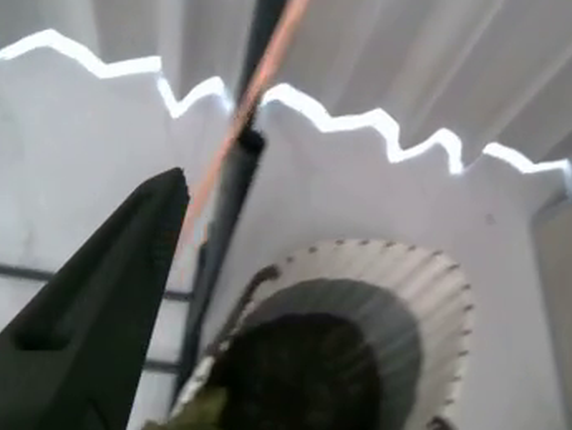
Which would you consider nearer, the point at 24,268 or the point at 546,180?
the point at 24,268

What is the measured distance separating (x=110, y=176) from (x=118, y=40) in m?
0.32

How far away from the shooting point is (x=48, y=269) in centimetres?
112.8

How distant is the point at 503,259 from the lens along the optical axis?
1380 mm

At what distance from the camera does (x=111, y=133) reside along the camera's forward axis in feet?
4.21

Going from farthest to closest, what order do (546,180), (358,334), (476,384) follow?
(546,180) > (476,384) > (358,334)

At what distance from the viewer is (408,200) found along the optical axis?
4.568 ft

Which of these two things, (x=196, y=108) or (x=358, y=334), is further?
(x=196, y=108)

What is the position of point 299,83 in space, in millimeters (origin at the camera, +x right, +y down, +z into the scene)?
(37, -326, 1327)

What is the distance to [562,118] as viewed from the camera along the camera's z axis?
1305mm

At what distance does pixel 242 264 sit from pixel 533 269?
78.3 centimetres

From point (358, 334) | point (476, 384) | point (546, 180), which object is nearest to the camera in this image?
point (358, 334)

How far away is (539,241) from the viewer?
1.41 meters

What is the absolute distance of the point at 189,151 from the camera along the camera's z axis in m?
1.31

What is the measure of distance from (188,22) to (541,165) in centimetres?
106.3

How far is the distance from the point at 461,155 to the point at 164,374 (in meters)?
0.96

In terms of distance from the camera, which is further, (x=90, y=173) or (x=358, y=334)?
(x=90, y=173)

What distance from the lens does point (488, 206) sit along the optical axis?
1.44 metres

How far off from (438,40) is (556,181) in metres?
0.68

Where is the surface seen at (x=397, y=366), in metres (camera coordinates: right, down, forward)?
(0.206, 0.276, 0.970)

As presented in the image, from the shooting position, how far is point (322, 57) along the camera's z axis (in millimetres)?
1225

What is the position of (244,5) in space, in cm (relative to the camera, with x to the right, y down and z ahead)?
(-8.1, -42.9, 110.1)

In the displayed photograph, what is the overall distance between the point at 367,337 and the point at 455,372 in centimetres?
30.9
